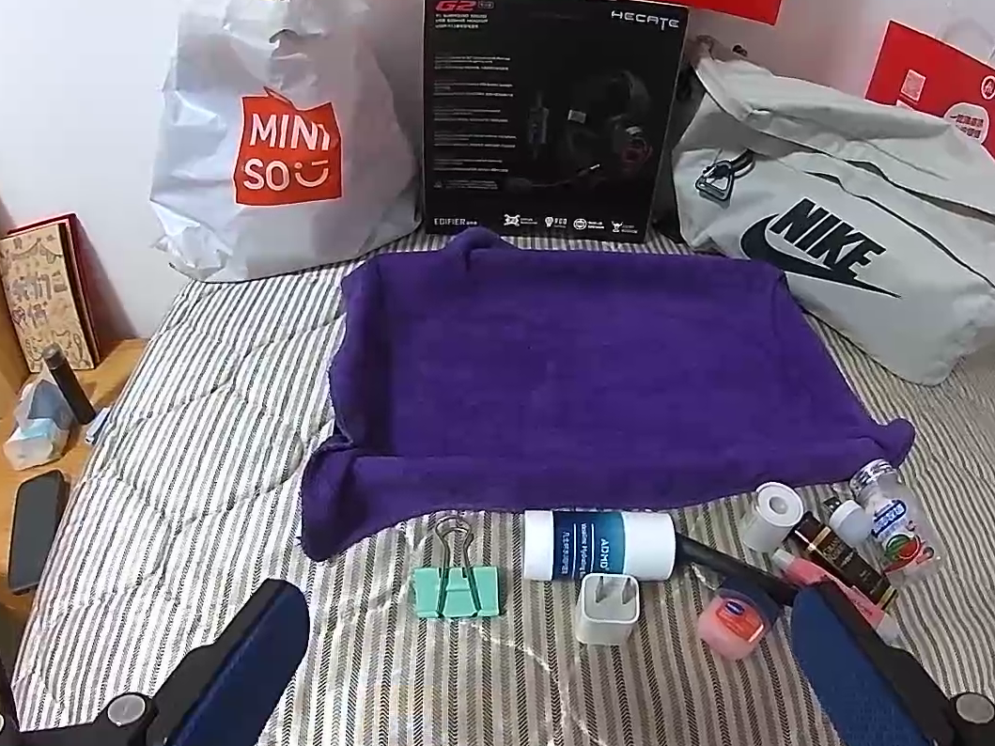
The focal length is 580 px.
Input: Claim one says the blue label located at (587, 537) is the smaller object; claim two says the black box located at (546, 87) is the smaller object. Which is right, claim two or claim one?
a) claim two
b) claim one
Output: b)
Input: Scanned at equal distance, which of the blue label located at (587, 537) or the black box located at (546, 87) would fill more pixels of a time-of-flight sensor's image?
a) the black box
b) the blue label
Output: a)
